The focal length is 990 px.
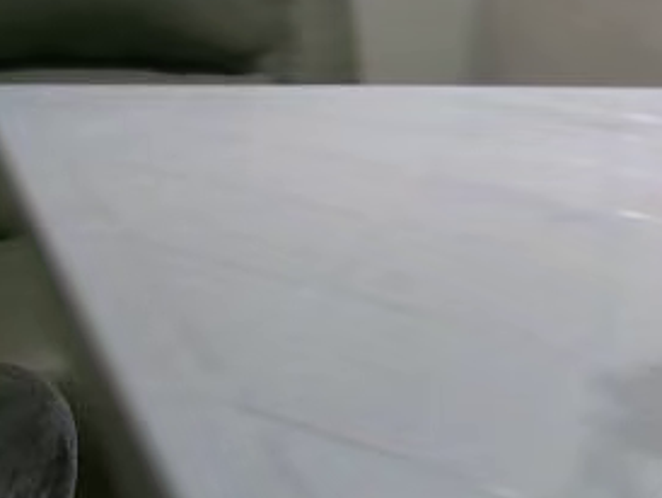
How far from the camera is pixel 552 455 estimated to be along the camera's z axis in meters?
0.286

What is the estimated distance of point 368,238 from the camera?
46.9cm

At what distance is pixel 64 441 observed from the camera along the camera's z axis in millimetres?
99

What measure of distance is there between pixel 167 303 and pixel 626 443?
17.3cm

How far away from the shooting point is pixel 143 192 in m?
0.514

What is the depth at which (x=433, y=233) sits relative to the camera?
0.486 metres

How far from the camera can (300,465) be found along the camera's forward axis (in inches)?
10.52

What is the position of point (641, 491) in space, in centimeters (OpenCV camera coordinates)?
(8.7, 6.8, 27.1)

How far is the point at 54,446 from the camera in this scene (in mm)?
95

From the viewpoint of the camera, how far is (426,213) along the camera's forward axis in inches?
20.36

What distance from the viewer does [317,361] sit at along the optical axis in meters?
0.333

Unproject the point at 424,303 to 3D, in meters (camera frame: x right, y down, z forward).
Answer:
(0.038, 0.023, 0.395)

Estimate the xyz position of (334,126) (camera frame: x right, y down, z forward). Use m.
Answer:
(0.003, -0.084, 0.704)
